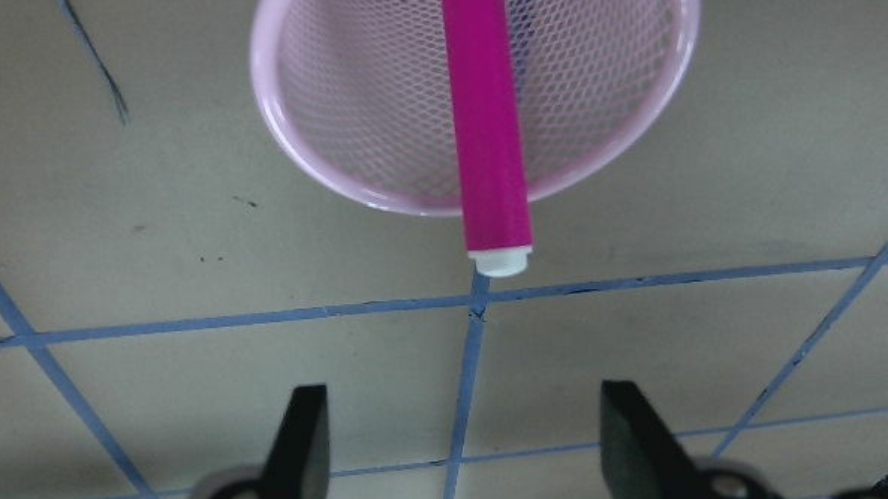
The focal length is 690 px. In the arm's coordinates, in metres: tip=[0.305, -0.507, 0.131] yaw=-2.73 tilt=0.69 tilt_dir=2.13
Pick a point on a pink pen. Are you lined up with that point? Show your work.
Pink pen: pixel (481, 77)
Where the gripper would land if lowered straight down: (398, 64)
Offset right in the picture ≈ 0.007 m
Offset up in the picture ≈ 0.070 m
Picture right, in the arm's axes = (cos(yaw), sin(yaw)) = (cos(-2.73), sin(-2.73)) = (-0.916, -0.400)
Picture up, in the arm's axes = (-sin(yaw), cos(yaw)) = (0.400, -0.916)
Move = offset right × picture right + offset up × picture up = 0.007 × (-0.916, -0.400) + 0.070 × (0.400, -0.916) = (0.022, -0.067) m
Goal = tip + move = (0.305, -0.507) + (0.022, -0.067) = (0.327, -0.574) m
Length of the move = √(0.022² + (-0.067)²) = 0.071 m
Lined up (within 0.02 m)? 0.071 ≥ 0.02, so no
